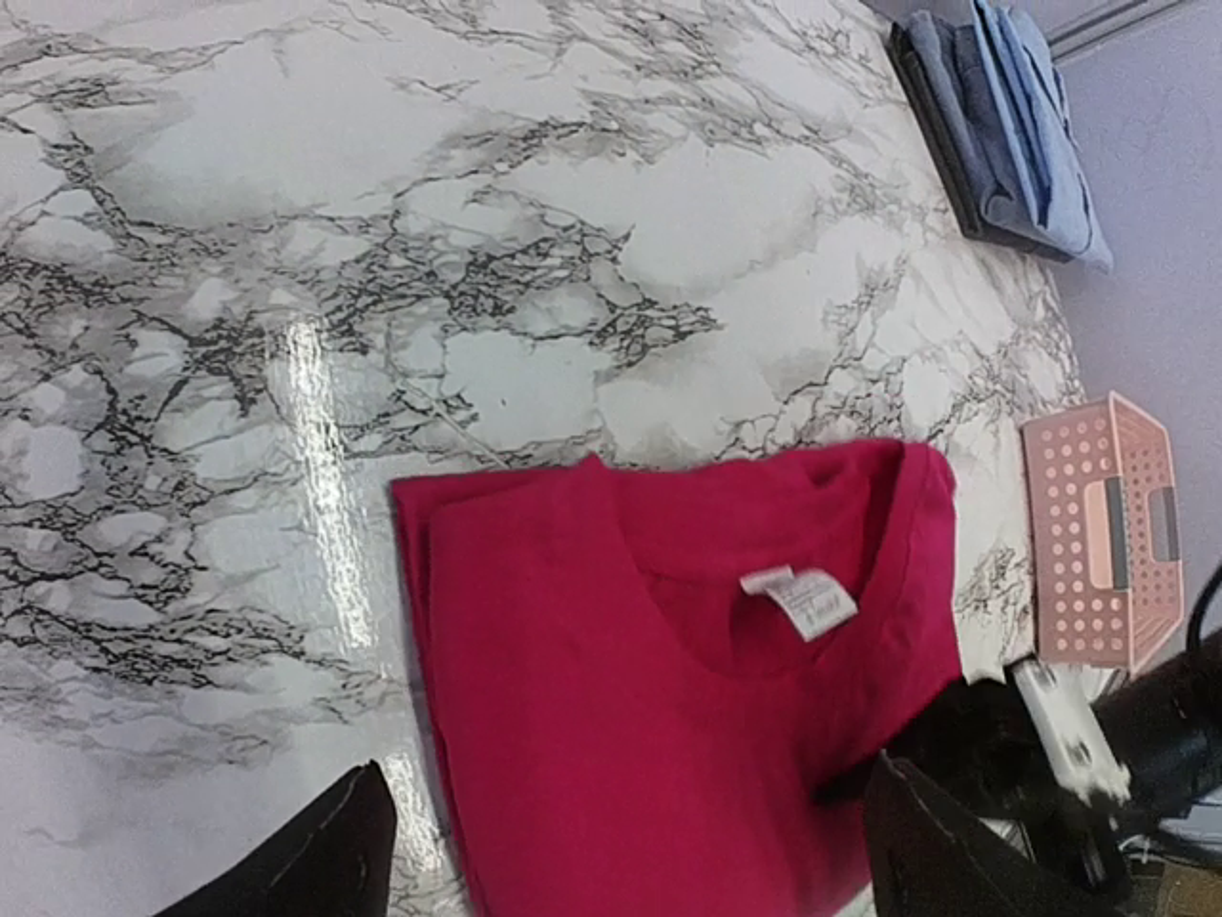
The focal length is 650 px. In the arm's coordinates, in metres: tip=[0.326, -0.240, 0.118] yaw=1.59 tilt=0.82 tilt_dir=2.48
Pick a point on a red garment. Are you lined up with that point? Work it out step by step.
Red garment: at (638, 721)
Going straight down, the gripper lands at: (437, 703)
Error right in the image: about 0.062 m
Error up in the image: about -0.009 m
Image right, in the arm's axes = (cos(yaw), sin(yaw)) = (cos(1.59), sin(1.59)) = (-0.019, 1.000)
Image up, in the arm's axes = (-sin(yaw), cos(yaw)) = (-1.000, -0.019)
Move = error right * image right + error up * image up = 0.062 * (-0.019, 1.000) + (-0.009) * (-1.000, -0.019) = (0.008, 0.062) m
New position = tip + move = (0.326, -0.240) + (0.008, 0.062) = (0.334, -0.178) m
Length of the move = sqrt(0.008^2 + 0.062^2) = 0.063 m
Lined up (within 0.02 m)? 0.063 >= 0.02, so no
